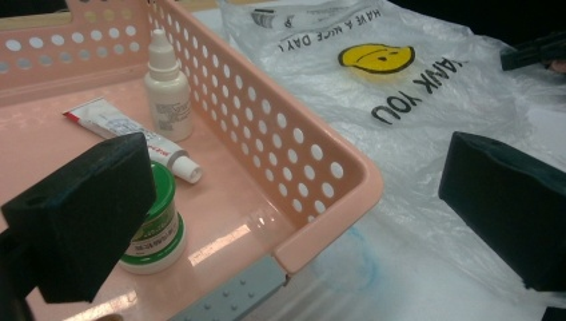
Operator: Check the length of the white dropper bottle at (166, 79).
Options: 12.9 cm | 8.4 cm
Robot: 8.4 cm
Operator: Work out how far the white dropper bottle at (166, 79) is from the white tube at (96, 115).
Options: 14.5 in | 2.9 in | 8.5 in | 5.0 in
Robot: 2.9 in
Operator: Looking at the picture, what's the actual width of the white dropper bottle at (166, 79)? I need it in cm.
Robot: 2.9 cm.
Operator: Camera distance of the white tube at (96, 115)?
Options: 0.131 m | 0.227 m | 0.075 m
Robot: 0.227 m
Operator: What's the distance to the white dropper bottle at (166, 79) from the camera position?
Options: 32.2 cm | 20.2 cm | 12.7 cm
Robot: 20.2 cm
